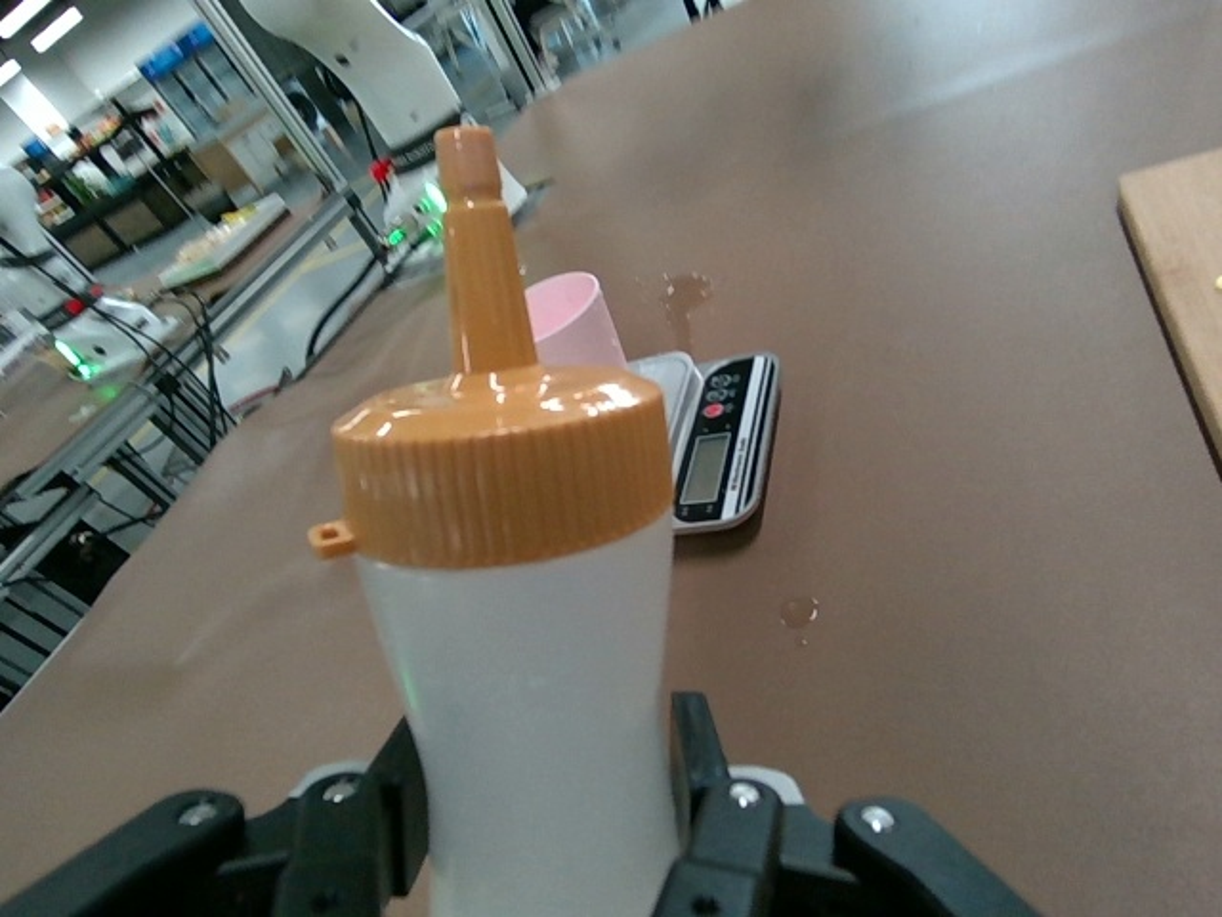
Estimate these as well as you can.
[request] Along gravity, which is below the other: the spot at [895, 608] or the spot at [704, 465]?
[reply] spot at [895, 608]
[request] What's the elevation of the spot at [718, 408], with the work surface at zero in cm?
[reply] 2.2
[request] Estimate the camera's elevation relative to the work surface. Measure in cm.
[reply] 29.1
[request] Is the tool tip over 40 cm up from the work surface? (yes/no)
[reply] No.
